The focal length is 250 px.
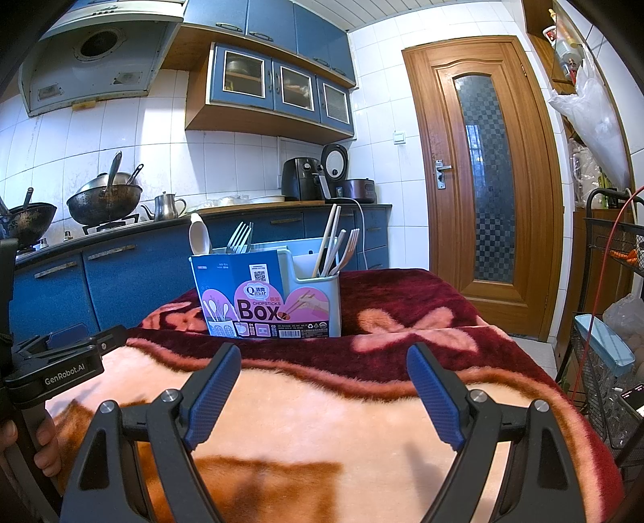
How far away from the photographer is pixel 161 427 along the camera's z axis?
0.051 meters

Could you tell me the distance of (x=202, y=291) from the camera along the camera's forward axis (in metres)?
0.293

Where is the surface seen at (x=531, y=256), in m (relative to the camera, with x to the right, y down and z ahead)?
(1.175, -0.126, 1.013)

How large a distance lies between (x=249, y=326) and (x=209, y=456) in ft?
0.605

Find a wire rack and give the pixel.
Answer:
(604, 362)

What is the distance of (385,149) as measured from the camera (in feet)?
4.787

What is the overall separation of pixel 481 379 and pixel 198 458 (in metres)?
0.229

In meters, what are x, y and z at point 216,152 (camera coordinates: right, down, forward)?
(-0.592, -0.705, 1.153)

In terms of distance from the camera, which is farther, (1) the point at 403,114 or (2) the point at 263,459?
(1) the point at 403,114

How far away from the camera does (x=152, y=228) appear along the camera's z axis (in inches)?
22.51

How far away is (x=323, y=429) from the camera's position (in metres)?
0.150

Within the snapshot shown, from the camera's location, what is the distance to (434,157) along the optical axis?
1245mm

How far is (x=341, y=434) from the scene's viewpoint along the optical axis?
144 mm

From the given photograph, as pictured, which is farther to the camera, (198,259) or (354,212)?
(354,212)

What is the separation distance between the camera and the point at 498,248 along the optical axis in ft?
3.774

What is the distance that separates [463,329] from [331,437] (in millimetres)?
202

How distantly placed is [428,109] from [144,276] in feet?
5.465

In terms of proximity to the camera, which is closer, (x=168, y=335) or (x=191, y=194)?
(x=168, y=335)
